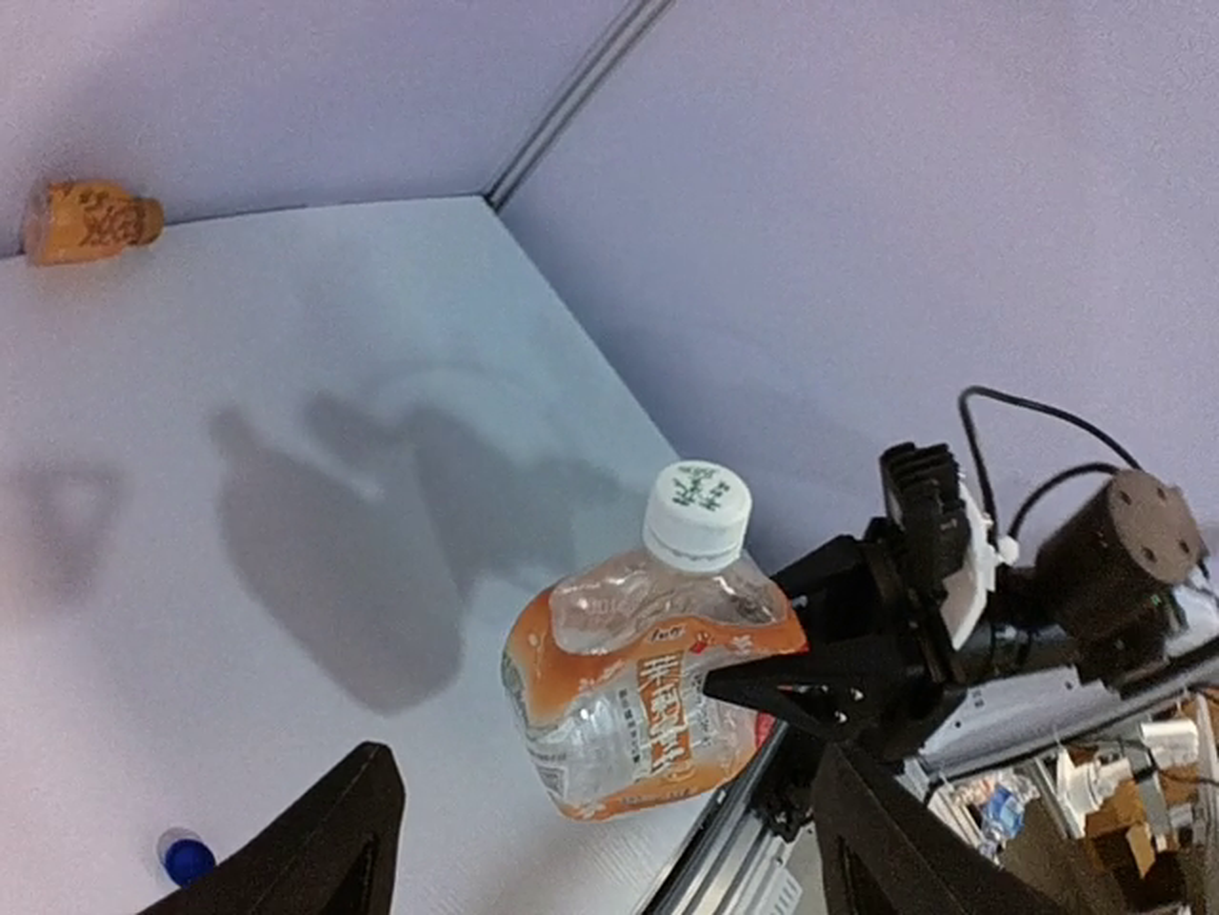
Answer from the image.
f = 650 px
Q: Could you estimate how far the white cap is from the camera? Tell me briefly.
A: The white cap is at a depth of 18.3 cm.
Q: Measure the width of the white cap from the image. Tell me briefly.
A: The estimated width of the white cap is 2.9 cm.
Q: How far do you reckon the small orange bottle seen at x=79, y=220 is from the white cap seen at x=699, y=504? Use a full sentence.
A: The Euclidean distance from the small orange bottle seen at x=79, y=220 to the white cap seen at x=699, y=504 measures 48.3 cm.
